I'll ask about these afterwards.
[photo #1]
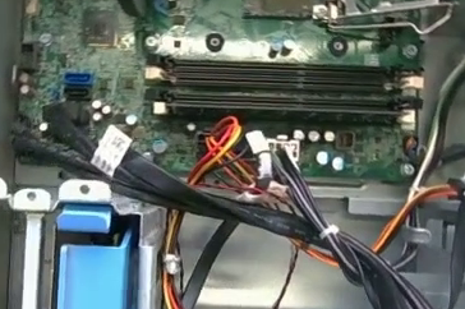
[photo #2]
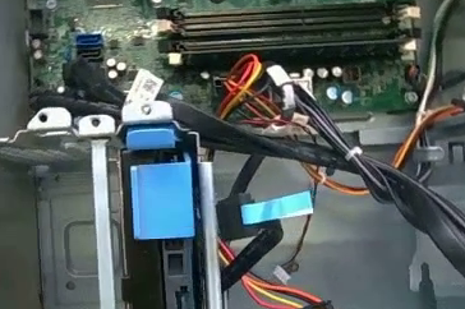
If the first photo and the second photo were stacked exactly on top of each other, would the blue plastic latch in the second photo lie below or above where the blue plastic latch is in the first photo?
Above

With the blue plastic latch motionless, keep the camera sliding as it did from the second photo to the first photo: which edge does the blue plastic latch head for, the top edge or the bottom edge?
The bottom edge

